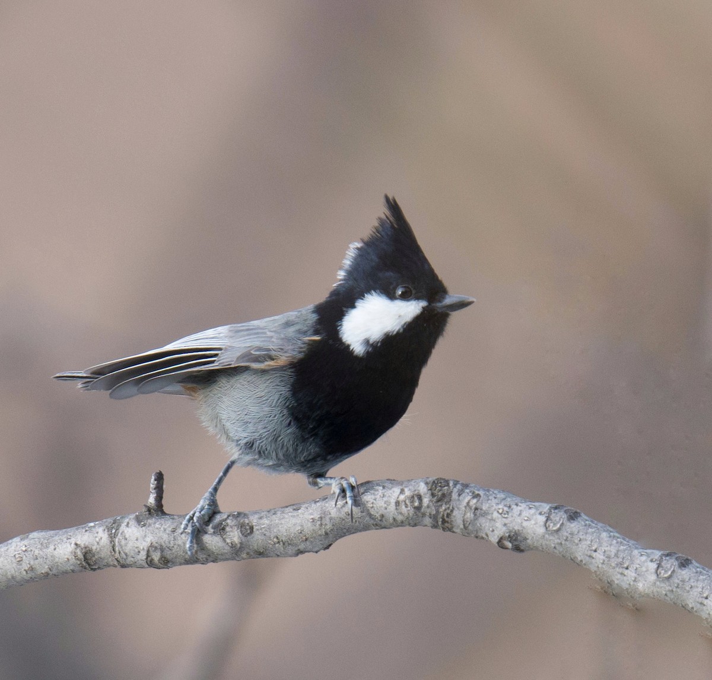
Tell me how far it is between the bird at pixel 304,369 and the spot at 359,307.
About 0.8 in
I'm wondering how far the spot at 401,311 is from the spot at 274,464.
About 1.9 in
How far does the spot at 68,563 lie from the point of view of this shot?
About 9.0 in
